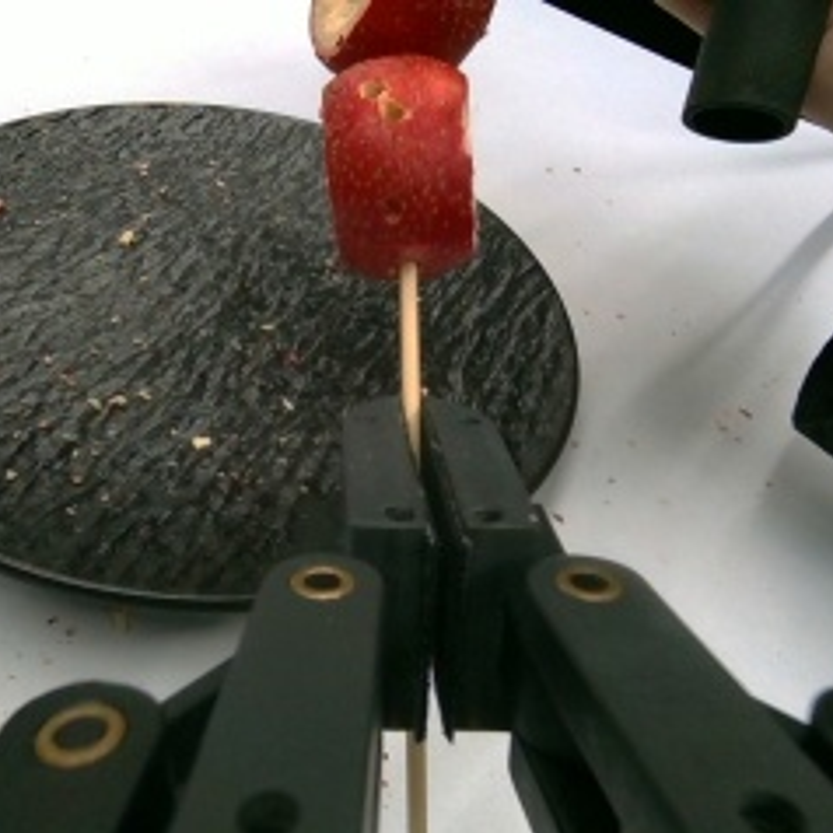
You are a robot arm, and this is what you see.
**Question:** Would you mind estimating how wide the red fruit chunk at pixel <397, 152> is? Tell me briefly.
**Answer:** Somewhere near 1.9 cm.

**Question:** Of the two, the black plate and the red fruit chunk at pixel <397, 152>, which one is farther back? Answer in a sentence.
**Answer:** That would be the black plate.

